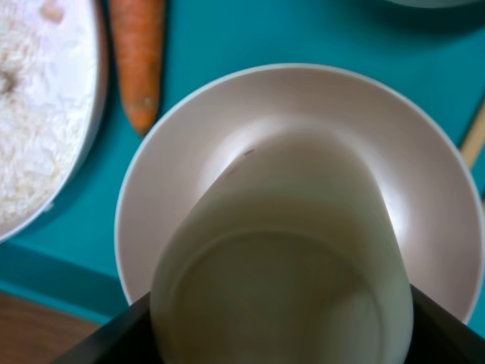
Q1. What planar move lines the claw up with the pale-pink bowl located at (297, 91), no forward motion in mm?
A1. 5 mm right, then 52 mm up

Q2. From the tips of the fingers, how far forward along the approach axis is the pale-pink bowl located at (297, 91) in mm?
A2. 41 mm

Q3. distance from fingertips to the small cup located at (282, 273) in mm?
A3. 39 mm

